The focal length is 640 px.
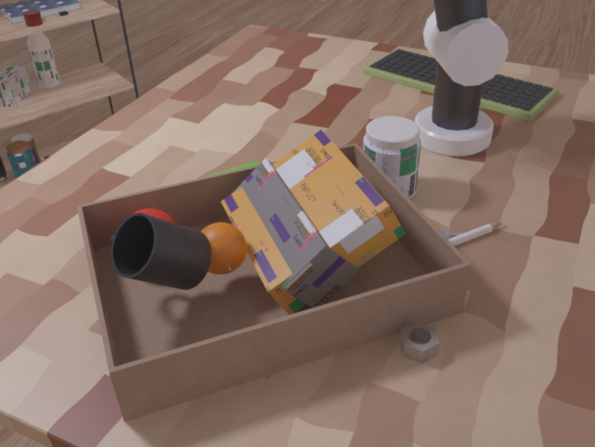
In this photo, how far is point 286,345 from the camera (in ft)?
2.221

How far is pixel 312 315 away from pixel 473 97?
0.527m

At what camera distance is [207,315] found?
2.514 feet

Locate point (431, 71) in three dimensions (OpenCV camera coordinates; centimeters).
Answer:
(26.8, -30.3, 127.9)

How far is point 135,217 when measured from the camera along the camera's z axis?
0.708 meters

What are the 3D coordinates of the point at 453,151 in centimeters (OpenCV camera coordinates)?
(25.2, -11.7, 103.8)

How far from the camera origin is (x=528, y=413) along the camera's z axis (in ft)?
2.115

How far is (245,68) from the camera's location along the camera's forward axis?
1361 millimetres

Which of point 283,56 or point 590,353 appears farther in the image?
point 283,56

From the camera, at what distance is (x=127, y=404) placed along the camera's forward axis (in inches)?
25.17

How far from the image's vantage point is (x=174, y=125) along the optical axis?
116.3 cm

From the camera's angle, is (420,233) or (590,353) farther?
(420,233)

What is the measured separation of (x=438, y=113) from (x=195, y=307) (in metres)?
0.526

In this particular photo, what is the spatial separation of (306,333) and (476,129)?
537mm

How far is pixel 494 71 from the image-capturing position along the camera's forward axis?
3.192 feet

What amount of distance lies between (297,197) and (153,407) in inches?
11.94

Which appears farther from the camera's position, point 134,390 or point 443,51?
point 443,51
